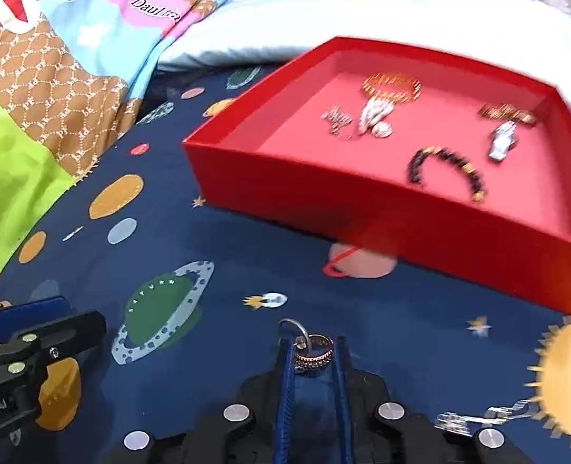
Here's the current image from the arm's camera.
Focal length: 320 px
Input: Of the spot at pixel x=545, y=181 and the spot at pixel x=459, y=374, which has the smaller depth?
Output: spot at pixel x=459, y=374
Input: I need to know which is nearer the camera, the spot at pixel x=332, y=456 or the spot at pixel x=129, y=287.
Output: spot at pixel x=332, y=456
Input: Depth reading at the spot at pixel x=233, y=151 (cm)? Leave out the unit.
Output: 16.1
